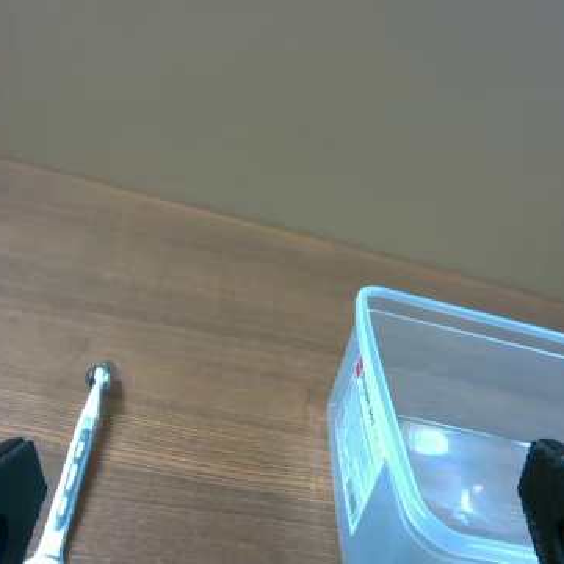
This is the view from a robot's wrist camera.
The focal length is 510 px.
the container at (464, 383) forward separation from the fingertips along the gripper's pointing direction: 9.1 inches
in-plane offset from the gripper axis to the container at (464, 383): right: 5.1 inches and down: 6.2 inches
